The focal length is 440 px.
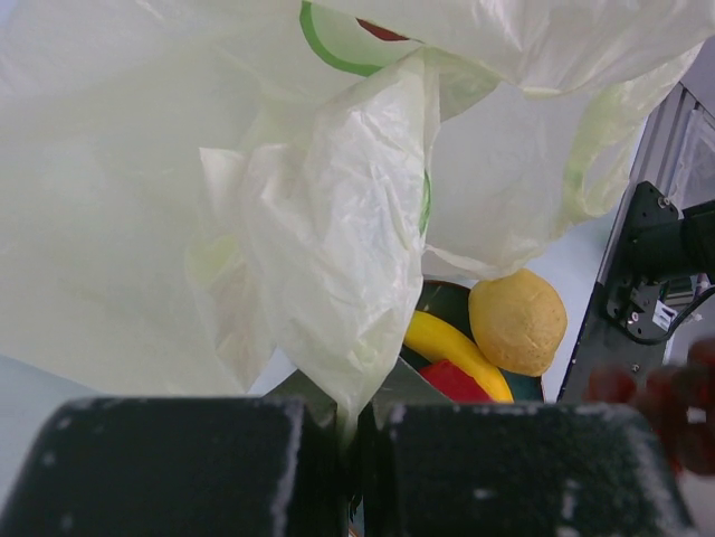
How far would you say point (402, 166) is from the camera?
10.0 centimetres

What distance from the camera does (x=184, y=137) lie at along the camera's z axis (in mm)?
326

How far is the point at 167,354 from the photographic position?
296 millimetres

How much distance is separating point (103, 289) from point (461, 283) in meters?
0.27

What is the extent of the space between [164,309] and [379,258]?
0.25m

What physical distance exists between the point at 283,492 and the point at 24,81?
1.178ft

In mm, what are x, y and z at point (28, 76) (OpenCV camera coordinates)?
(-219, -128, 284)

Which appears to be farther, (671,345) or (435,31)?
(671,345)

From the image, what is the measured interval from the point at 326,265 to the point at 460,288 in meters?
0.30

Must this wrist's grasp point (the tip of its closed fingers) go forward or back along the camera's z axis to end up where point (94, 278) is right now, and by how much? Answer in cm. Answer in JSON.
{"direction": "forward", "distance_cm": 13.8}

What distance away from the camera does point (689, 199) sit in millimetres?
577

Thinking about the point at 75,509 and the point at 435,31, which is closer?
the point at 75,509

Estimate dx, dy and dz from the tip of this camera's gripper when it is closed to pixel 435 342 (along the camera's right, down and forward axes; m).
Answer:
(0.058, 0.036, 0.184)

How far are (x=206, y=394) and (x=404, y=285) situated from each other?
25.0 centimetres

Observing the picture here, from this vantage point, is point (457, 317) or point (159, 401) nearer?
point (159, 401)

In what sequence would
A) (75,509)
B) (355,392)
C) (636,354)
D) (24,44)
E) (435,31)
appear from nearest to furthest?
(75,509), (355,392), (435,31), (24,44), (636,354)

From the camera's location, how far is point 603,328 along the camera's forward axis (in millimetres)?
468

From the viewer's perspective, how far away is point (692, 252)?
0.43m

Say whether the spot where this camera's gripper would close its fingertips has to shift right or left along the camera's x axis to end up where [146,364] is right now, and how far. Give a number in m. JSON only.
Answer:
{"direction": "left", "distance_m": 0.142}

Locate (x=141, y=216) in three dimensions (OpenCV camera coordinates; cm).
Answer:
(-15.4, -3.9, 30.4)

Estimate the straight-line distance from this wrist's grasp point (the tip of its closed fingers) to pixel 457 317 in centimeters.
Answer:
23.1

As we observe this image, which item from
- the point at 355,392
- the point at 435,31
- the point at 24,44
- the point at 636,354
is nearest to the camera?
the point at 355,392

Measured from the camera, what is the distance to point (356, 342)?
8.7 centimetres

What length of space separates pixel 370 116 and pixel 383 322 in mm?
47

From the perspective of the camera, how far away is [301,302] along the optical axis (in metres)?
0.09

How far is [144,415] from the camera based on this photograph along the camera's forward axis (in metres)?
0.03

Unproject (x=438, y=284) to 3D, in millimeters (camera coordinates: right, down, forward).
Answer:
(65, 11, 368)
